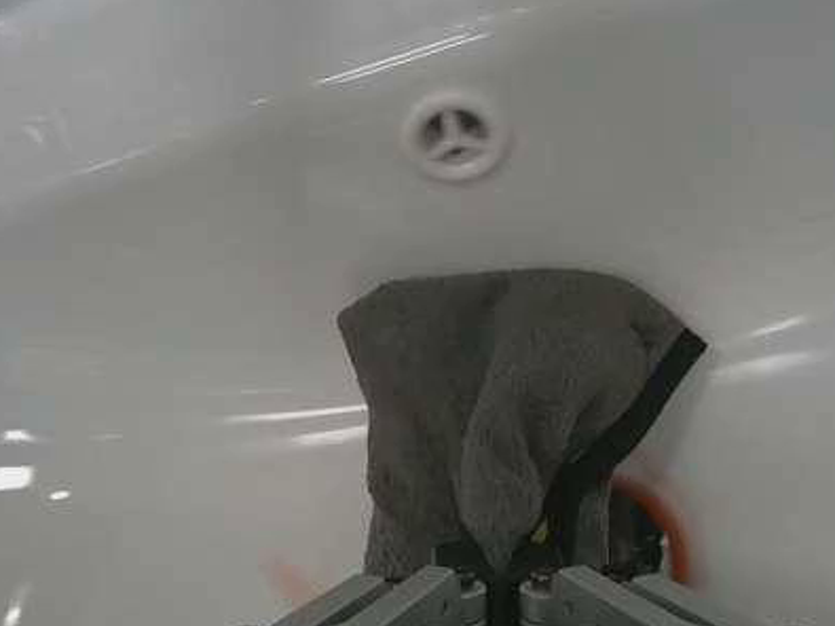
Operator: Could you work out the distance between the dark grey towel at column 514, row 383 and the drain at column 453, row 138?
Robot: It comes to 2.8 in.
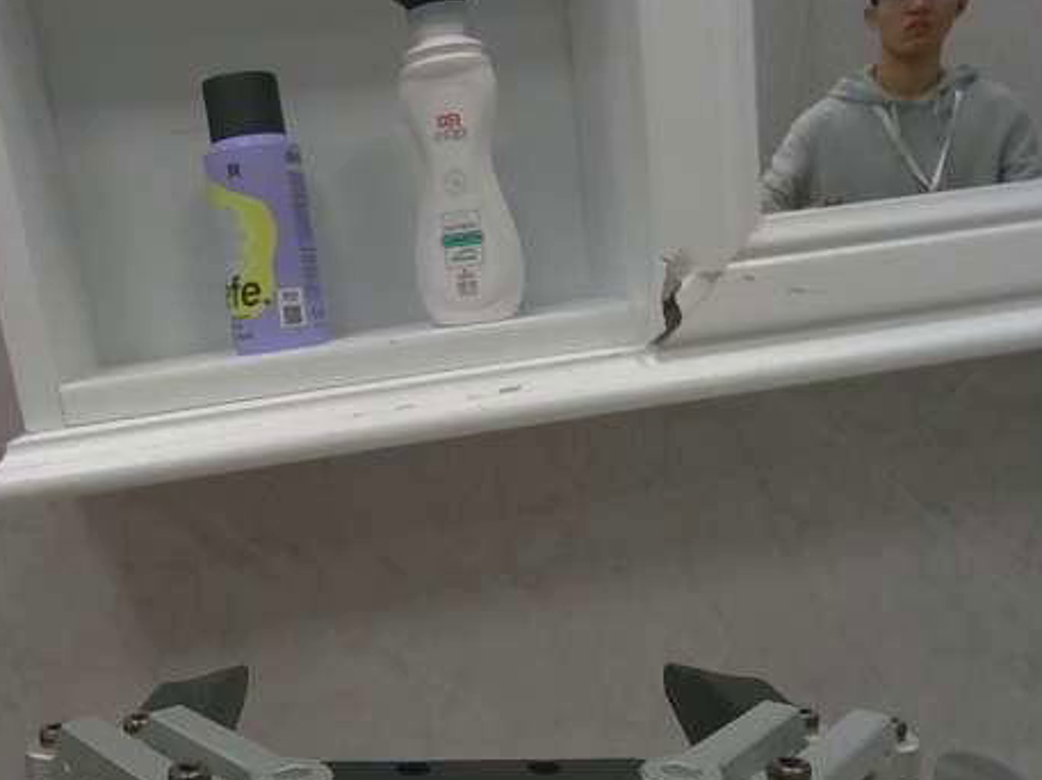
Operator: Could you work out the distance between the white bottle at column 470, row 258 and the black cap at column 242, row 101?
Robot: It comes to 4.8 in.
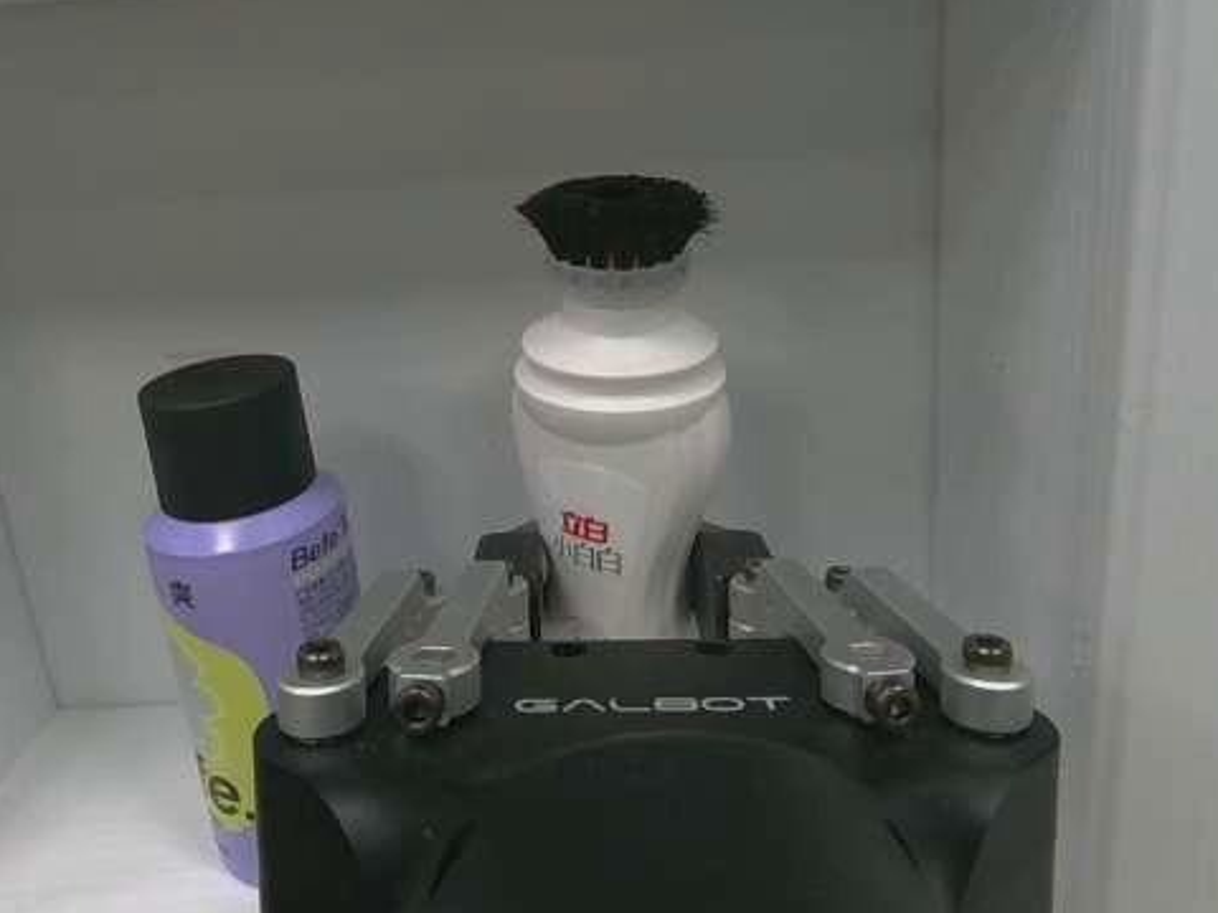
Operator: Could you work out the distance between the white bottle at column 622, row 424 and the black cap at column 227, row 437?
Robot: It comes to 3.3 in.
